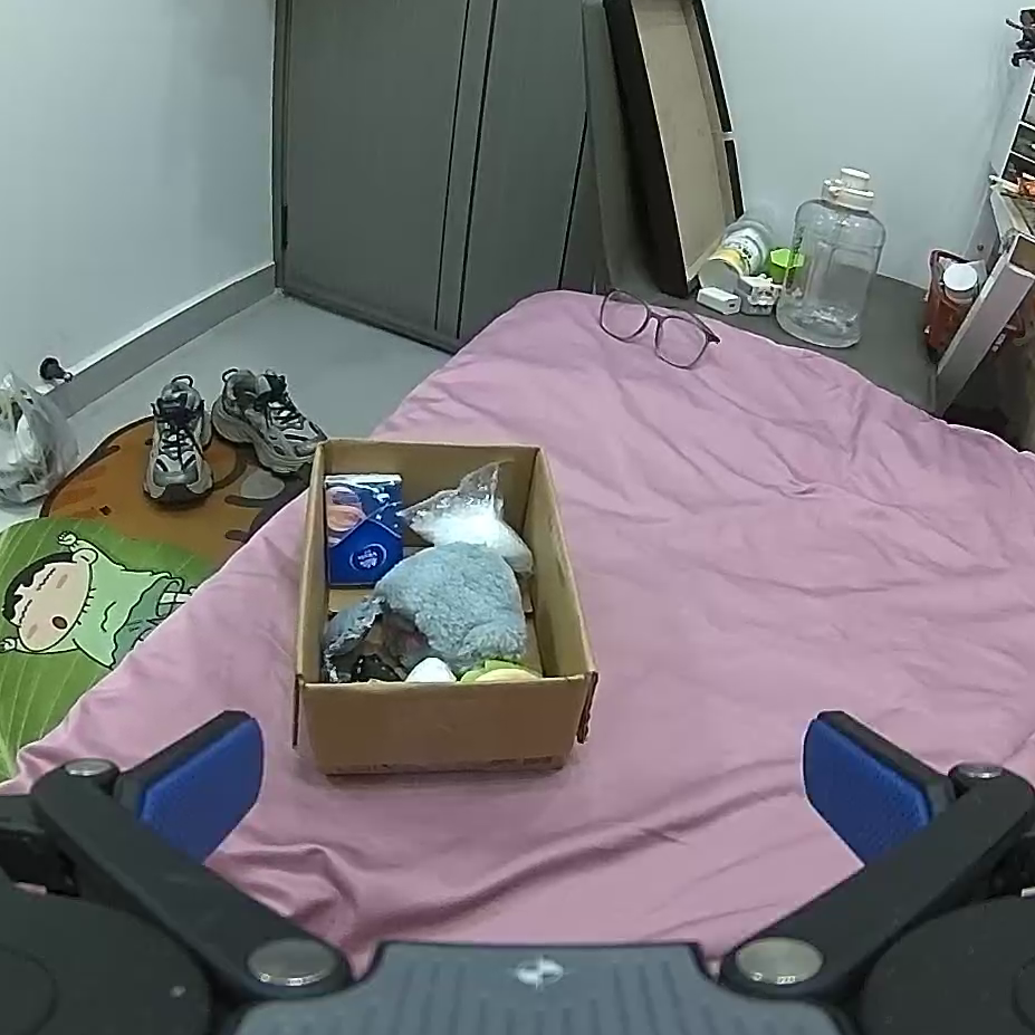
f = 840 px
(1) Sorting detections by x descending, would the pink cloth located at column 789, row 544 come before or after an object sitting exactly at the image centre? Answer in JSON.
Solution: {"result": "before"}
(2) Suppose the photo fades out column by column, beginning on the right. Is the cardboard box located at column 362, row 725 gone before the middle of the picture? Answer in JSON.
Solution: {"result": "no"}
